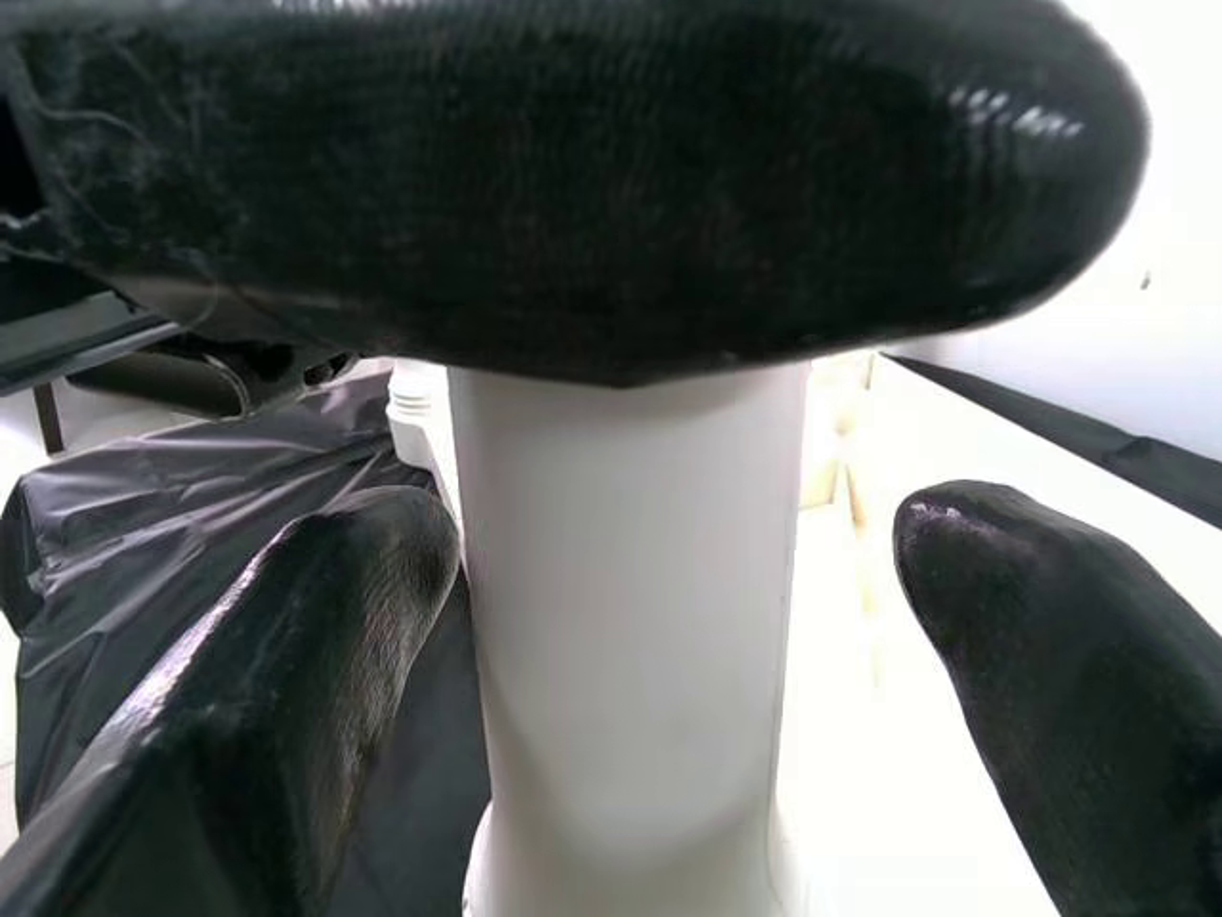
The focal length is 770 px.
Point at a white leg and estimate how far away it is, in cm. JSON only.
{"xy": [631, 514], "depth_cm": 7.7}
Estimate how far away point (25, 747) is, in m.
0.331
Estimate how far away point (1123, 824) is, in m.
0.061
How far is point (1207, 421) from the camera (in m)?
0.471
